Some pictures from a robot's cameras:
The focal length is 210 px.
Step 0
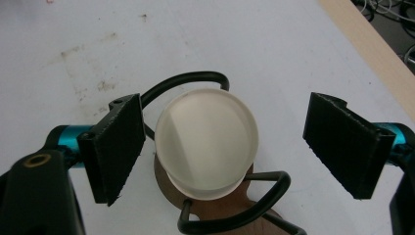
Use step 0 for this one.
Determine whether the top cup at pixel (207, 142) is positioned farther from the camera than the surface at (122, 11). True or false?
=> False
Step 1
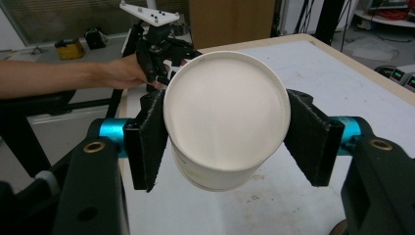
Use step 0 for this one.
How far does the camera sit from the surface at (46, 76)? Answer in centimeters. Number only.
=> 26.5
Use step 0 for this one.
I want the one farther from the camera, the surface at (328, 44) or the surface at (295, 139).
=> surface at (328, 44)
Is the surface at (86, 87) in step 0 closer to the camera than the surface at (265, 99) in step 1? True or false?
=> False
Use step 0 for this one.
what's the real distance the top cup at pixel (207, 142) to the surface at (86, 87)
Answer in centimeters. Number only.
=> 22.0
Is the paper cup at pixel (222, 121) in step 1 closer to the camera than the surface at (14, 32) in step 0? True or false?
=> True
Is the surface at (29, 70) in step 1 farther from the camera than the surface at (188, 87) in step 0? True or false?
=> True
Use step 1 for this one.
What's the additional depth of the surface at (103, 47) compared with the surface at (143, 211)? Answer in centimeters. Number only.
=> 226.6
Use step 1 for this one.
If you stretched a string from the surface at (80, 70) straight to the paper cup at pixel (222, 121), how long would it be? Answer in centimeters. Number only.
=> 40.4
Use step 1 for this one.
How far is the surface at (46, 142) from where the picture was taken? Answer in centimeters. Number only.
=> 133.7
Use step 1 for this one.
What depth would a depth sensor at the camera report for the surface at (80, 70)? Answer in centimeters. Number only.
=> 40.2
